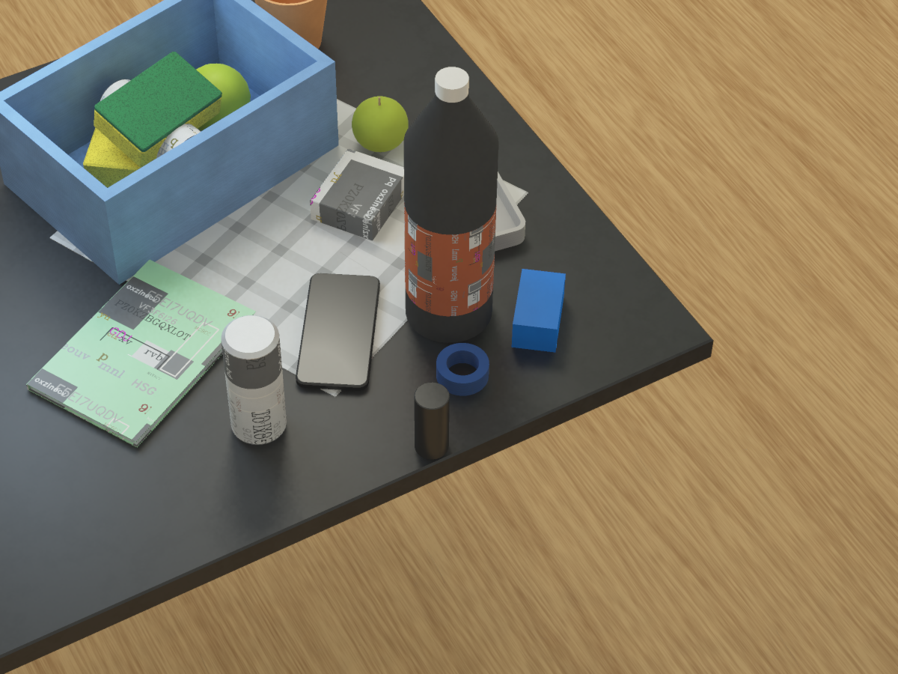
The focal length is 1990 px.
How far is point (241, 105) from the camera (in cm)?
213.9
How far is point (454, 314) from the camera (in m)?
1.953
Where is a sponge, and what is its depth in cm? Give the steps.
Pixel: (156, 107)
Endpoints: (112, 141), (203, 75)
Size in the image = √((203 - 112)² + (141 - 75)²) = 112 px
Actual size ≈ 12.0 cm
Distance = focal length × actual size / size in the image = 1990 × 12.0 / 112 = 213.2 cm
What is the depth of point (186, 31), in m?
2.176
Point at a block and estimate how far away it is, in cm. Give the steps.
Pixel: (538, 310)
Endpoints: (532, 349), (543, 271)
Size in the image = √((543 - 532)² + (349 - 271)²) = 79 px
Actual size ≈ 8.3 cm
Distance = focal length × actual size / size in the image = 1990 × 8.3 / 79 = 209.1 cm
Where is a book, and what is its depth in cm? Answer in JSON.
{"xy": [139, 353], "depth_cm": 196.1}
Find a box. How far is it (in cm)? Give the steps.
Pixel: (358, 195)
Endpoints: (324, 181), (395, 206)
Size in the image = √((395 - 324)² + (206 - 181)²) = 75 px
Actual size ≈ 7.9 cm
Distance = focal length × actual size / size in the image = 1990 × 7.9 / 75 = 209.6 cm
